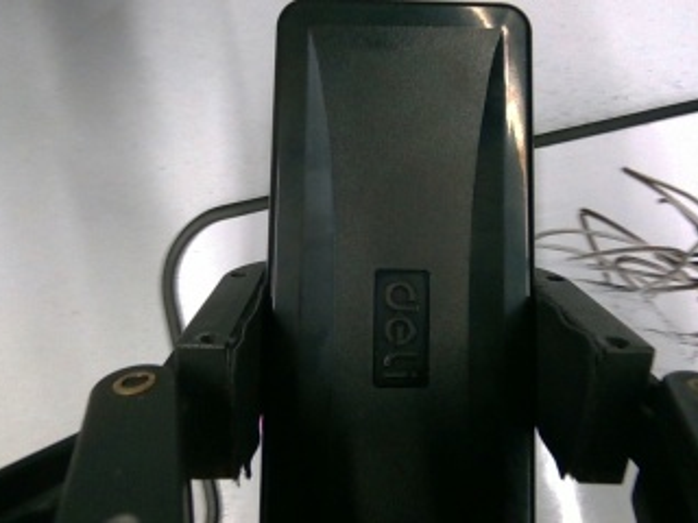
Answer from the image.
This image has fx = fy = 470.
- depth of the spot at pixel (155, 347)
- approximately 111 millimetres
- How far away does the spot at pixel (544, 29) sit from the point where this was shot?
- approximately 124 millimetres
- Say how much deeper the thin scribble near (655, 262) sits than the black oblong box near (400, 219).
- approximately 40 millimetres
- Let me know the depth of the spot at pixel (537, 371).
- approximately 78 millimetres
